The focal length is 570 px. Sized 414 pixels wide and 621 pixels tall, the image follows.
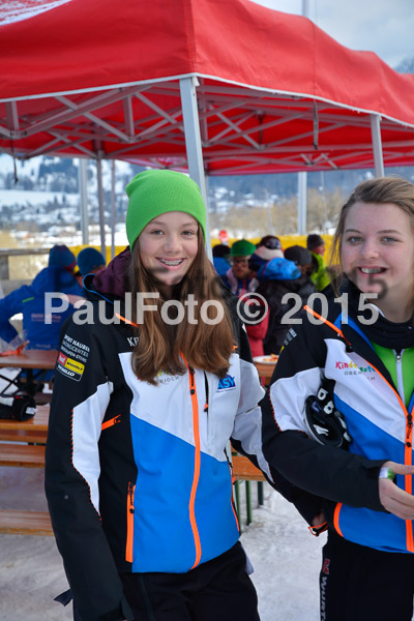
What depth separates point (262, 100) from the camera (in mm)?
5195

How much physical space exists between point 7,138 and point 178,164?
4.85 meters

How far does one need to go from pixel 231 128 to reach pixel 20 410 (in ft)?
14.7

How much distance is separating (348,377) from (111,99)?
337 centimetres

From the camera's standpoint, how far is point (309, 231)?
3875 centimetres

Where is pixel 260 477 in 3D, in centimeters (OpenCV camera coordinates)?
(27, 86, 295)

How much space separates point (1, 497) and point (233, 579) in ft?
9.64

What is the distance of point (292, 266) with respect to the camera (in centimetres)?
532

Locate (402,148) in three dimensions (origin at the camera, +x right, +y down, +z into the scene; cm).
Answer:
(294, -244, 867)

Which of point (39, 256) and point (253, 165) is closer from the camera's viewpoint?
point (253, 165)

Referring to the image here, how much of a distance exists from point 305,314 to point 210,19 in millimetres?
2132

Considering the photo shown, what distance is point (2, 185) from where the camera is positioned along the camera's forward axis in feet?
72.3

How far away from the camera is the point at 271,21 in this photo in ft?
11.2

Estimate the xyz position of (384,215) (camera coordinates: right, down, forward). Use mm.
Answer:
(444, -237, 1438)

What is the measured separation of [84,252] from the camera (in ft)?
19.8

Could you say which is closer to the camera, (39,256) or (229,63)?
(229,63)

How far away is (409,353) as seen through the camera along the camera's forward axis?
1457mm

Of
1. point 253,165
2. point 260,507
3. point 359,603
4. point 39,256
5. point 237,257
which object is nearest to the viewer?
point 359,603

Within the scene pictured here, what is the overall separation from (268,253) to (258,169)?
498 cm

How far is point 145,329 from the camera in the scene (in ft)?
5.31

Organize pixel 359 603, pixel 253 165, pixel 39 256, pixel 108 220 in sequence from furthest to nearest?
1. pixel 108 220
2. pixel 39 256
3. pixel 253 165
4. pixel 359 603

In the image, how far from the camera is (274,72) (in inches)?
138

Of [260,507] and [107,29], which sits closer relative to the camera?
[107,29]
